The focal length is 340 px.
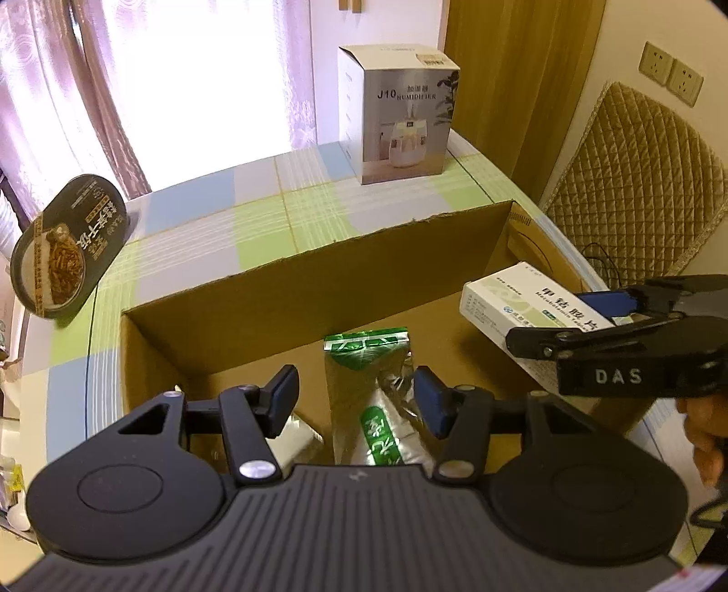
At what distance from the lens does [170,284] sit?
37.3 centimetres

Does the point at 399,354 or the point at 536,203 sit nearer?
the point at 399,354

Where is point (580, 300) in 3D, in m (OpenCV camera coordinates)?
(0.155, 0.006, 0.203)

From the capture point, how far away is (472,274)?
0.348 meters

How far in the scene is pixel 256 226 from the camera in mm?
433

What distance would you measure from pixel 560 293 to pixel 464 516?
0.208 metres

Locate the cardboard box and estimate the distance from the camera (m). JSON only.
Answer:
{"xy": [319, 292], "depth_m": 0.270}

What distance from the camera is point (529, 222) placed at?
10.33 inches

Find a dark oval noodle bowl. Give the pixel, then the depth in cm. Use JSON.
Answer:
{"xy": [68, 251], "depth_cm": 31.8}

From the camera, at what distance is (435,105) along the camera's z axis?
403mm

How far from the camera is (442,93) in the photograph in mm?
387

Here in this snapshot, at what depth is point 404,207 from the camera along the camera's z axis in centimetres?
45.8

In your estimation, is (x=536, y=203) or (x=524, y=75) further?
(x=536, y=203)

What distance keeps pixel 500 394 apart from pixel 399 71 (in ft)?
1.247

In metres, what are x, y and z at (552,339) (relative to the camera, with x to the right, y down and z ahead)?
(0.100, 0.024, 0.155)

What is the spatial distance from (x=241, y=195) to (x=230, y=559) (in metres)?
0.496

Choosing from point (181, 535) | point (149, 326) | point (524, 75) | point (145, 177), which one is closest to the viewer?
point (181, 535)

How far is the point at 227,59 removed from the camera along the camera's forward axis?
0.963 m

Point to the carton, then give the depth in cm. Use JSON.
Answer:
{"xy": [523, 305], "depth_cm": 20.3}

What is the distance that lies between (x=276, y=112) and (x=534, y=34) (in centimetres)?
102.9
